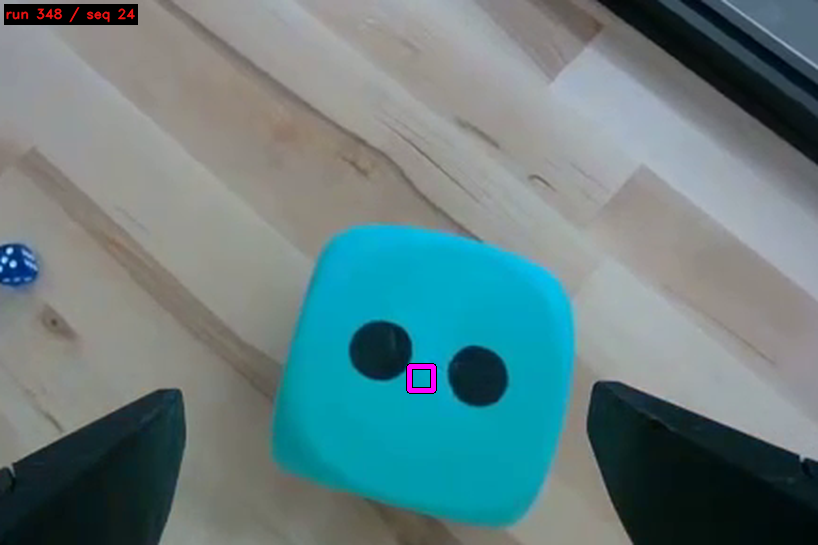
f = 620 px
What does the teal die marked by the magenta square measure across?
8.0 centimeters
